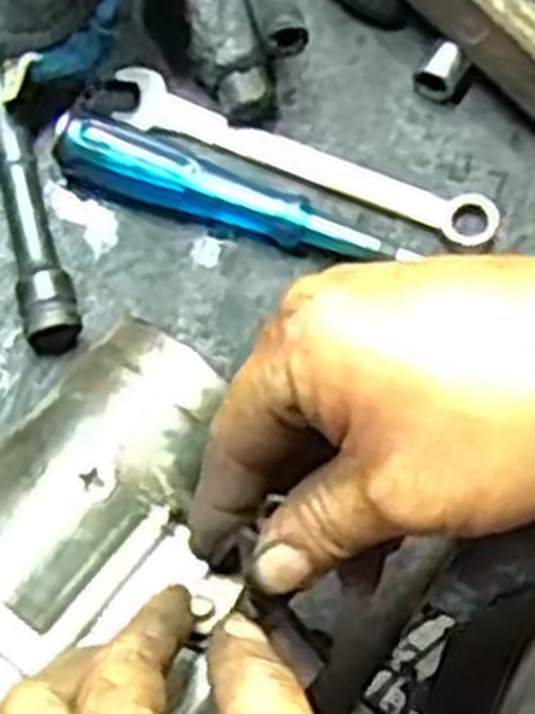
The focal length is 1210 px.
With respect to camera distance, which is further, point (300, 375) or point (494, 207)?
point (494, 207)

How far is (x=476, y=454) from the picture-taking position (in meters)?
0.31

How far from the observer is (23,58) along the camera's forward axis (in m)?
0.47

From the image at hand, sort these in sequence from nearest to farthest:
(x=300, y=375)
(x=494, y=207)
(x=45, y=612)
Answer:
(x=300, y=375)
(x=45, y=612)
(x=494, y=207)

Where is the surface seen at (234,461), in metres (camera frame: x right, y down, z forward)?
(-0.010, 0.030, 0.348)

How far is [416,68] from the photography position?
20.65 inches

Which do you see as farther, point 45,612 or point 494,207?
point 494,207

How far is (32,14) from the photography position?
18.37 inches

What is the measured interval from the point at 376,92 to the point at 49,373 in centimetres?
18.3

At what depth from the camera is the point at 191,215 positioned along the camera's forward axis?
49.9cm

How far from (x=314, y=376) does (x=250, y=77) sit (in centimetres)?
21.4

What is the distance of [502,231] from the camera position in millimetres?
511

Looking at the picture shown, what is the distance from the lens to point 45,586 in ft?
1.27

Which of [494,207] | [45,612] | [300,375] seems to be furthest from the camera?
[494,207]

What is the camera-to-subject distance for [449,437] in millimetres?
306

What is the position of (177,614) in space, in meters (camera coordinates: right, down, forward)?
(-0.026, 0.075, 0.352)

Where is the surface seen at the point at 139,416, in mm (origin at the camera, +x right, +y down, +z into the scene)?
(-43, 20, 406)

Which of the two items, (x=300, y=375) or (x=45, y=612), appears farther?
(x=45, y=612)

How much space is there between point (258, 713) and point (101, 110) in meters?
0.28

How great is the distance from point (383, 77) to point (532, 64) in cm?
6.5

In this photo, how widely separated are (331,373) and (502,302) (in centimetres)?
4.7

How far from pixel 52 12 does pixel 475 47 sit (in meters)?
0.17

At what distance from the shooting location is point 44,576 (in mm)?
388
